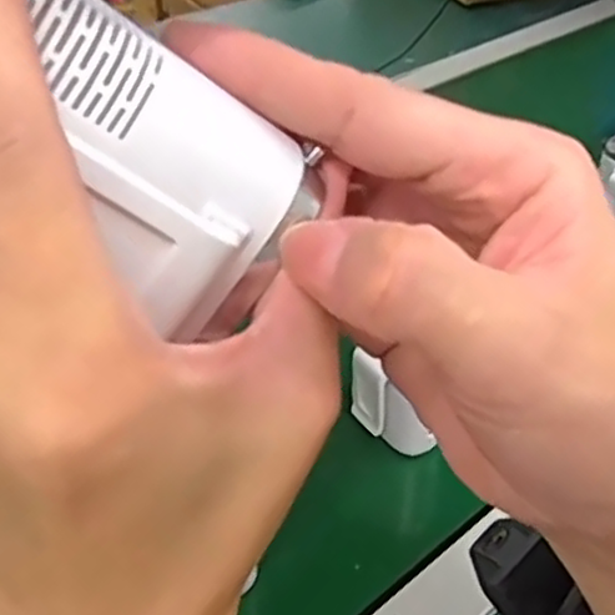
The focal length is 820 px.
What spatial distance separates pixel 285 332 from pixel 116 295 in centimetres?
4.5

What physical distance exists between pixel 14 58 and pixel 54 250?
2.9 cm

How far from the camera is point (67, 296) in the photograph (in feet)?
0.412

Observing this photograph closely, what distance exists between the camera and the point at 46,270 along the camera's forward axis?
0.409ft

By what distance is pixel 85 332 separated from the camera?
126 millimetres

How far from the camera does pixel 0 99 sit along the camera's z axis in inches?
4.83

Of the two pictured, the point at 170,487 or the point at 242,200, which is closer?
the point at 170,487

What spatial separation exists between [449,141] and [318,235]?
34 mm

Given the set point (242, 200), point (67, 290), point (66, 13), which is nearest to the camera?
point (67, 290)

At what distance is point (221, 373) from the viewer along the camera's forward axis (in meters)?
0.156

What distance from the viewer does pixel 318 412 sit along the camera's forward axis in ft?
0.552

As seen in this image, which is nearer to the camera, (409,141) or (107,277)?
(107,277)

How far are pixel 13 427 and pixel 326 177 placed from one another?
3.48 inches

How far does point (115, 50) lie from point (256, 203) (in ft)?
0.129

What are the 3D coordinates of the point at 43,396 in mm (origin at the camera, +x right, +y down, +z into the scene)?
(-39, 13, 124)

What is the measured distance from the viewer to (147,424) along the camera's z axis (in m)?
0.138

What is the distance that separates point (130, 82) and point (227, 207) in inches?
1.17

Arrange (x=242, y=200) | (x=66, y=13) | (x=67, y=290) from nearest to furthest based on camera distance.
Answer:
(x=67, y=290) → (x=66, y=13) → (x=242, y=200)

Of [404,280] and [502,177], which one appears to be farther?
[502,177]

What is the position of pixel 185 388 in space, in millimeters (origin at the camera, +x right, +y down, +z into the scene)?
(-21, 14, 146)

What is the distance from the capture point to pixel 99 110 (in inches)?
5.95

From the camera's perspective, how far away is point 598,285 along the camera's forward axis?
0.168m

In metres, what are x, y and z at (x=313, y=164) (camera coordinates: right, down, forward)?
(0.002, -0.032, 0.182)
